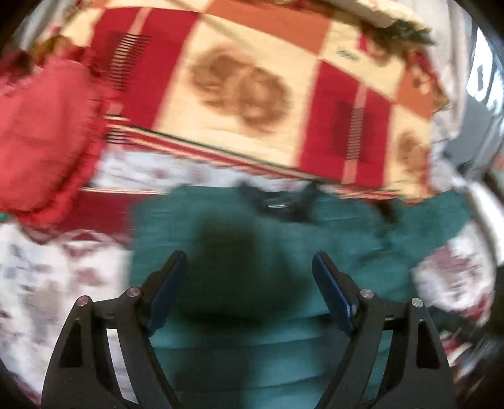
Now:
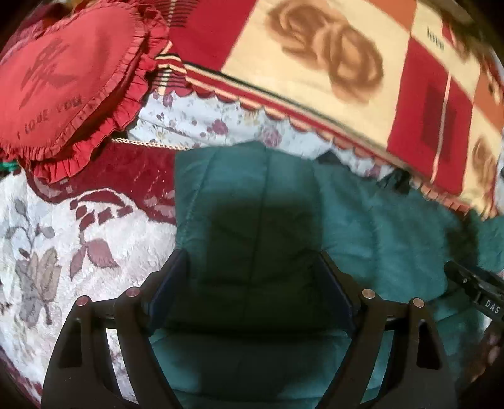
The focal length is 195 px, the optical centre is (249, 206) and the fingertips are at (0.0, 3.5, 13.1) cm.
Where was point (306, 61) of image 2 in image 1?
[221, 110]
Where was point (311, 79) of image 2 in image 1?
[225, 124]
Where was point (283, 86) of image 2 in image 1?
[204, 134]
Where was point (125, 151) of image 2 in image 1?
[94, 198]
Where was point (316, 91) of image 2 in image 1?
[230, 134]
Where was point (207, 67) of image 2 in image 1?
[145, 127]
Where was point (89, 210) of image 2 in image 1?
[75, 248]
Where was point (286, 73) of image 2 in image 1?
[205, 123]
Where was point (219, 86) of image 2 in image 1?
[155, 142]
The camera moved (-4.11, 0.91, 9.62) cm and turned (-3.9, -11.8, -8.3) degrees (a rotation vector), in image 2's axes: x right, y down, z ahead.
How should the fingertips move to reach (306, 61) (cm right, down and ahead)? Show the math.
In image 1: (221, 110)
Lens distortion: too large to triangulate
Depth by eye ≈ 21.1 cm
Right of the camera ≈ 8.0 cm
Down from the camera ≈ -20.5 cm
From the fingertips = (right, down, depth) − fingertips = (8.0, -20.5, 21.1) − (0.0, 3.5, 13.1) = (8.0, -24.0, 8.0) cm
Between the fingers? no
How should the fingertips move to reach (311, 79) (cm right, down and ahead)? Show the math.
In image 1: (225, 124)
Lens distortion: too large to triangulate
Depth by eye ≈ 22.0 cm
Right of the camera ≈ 8.7 cm
Down from the camera ≈ -17.8 cm
From the fingertips = (right, down, depth) − fingertips = (8.7, -17.8, 22.0) − (0.0, 3.5, 13.1) = (8.7, -21.3, 8.9) cm
Between the fingers? no
